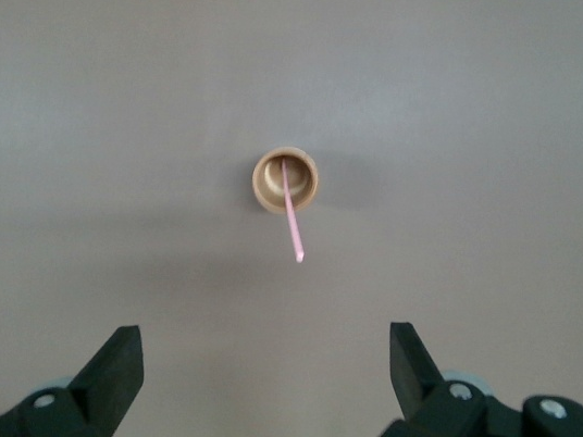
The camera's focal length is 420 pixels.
1. How much higher or lower than the tool line is the orange cup near 286,179, as seen by the wrist camera, in centimetres? Digits only. Positive means down.
-0.9
2. How far forward must the end effector still travel before its fingertips draw even with the pink stick near 292,212, in centimetres? Digits only.
36.8
3. Find the left/right offset of the pink stick near 292,212 relative to the tips of the gripper. Report lengths in centimetres. Digits only. Positive means right.
1.1
4. Relative to the gripper, how far over to the left or right is the orange cup near 286,179, in centimetres? Digits only. Positive means right.
0.4
